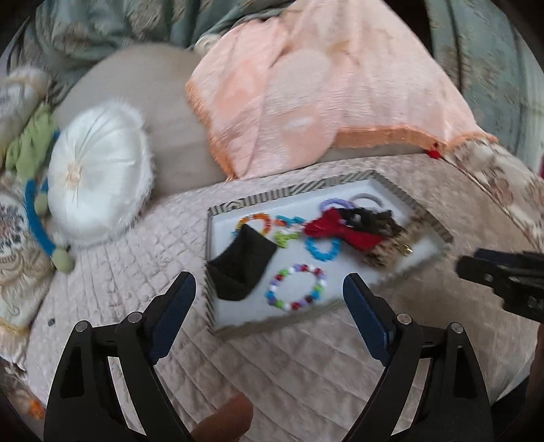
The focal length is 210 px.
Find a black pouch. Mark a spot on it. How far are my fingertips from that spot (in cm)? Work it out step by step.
Where the fingertips would meet: at (268, 277), depth ≈ 13.1 cm
Black pouch: at (243, 262), depth ≈ 23.2 cm
Ahead = object depth − fingertip depth = 23.2 − 13.1 = 10.1 cm
Right of the fingertips ≈ -2.9 cm
Down from the fingertips ≈ 0.9 cm
Total distance = √(ahead² + right² + down²) = √(10.1² + (-2.9)² + 0.9²) = 10.5 cm
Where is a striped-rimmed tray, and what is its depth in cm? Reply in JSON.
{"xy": [272, 197], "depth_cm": 36.6}
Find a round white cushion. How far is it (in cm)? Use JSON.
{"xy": [98, 180], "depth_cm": 34.9}
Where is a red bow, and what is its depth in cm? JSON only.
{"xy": [339, 227], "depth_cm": 27.2}
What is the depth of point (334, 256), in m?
0.268
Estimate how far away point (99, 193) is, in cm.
35.4
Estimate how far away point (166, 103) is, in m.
0.429
